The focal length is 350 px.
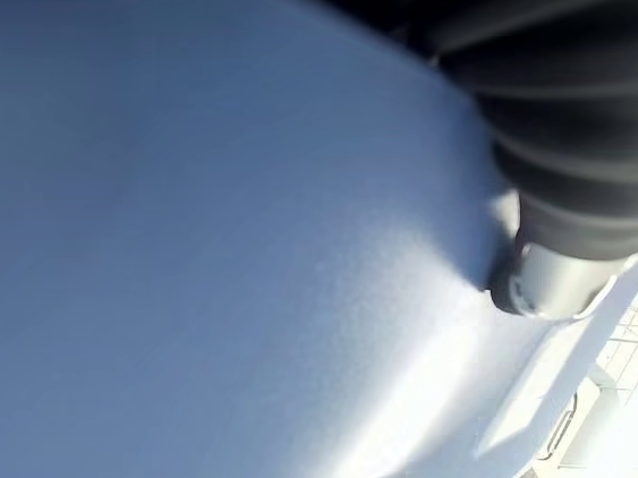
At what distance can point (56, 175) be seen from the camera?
0.153ft

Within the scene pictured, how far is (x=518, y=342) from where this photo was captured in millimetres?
119

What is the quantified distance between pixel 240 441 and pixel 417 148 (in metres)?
0.076

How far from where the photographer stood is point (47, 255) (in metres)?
0.049

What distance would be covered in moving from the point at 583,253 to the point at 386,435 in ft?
0.244

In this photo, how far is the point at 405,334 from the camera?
0.291ft

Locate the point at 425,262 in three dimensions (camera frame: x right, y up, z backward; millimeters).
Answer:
(25, -5, -81)

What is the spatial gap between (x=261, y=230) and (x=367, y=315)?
32mm

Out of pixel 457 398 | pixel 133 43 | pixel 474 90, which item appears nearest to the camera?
pixel 133 43

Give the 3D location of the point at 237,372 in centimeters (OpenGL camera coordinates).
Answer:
(-1.7, -2.8, -7.3)

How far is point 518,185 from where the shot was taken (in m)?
0.073

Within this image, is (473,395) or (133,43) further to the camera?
(473,395)

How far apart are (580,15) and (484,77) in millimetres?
15

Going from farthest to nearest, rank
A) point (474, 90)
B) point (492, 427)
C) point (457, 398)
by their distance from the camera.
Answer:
point (492, 427) → point (457, 398) → point (474, 90)

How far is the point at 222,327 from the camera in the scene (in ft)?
0.234

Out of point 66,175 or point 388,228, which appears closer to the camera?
point 66,175

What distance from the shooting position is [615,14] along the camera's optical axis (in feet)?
0.152

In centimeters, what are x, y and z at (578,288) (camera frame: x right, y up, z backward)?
(6.4, -1.2, -8.4)

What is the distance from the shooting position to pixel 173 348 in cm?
6.7

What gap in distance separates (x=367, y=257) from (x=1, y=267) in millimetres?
57

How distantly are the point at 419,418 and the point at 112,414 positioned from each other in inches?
3.38

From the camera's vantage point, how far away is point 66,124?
45 millimetres

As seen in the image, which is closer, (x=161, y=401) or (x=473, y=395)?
(x=161, y=401)
